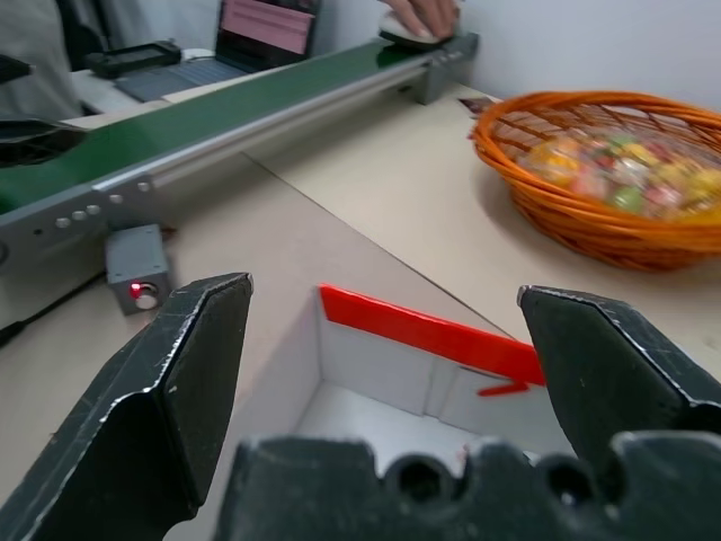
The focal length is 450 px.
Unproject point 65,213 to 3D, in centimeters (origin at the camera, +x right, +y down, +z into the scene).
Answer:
(-19.3, -3.5, 29.1)

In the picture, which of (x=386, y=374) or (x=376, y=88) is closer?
(x=386, y=374)

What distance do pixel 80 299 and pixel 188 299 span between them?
0.297 metres

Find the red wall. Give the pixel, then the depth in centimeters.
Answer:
[418,334], 21.4 centimeters

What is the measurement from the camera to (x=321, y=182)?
46.4 cm

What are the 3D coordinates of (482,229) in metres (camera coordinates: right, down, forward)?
(0.116, -0.035, 0.412)

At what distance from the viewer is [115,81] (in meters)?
0.914

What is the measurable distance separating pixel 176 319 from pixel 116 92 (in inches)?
39.76

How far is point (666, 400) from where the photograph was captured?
0.060m

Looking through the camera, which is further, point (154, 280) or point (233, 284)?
point (154, 280)

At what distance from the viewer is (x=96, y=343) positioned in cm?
29.3

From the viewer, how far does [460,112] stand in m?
0.616

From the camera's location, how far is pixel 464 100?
647 mm

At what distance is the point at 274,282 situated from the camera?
0.347m

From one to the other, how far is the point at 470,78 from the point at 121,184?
0.566 m

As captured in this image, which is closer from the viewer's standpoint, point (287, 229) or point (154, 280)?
point (154, 280)

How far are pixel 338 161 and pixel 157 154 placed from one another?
204 mm

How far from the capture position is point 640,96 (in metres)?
0.487
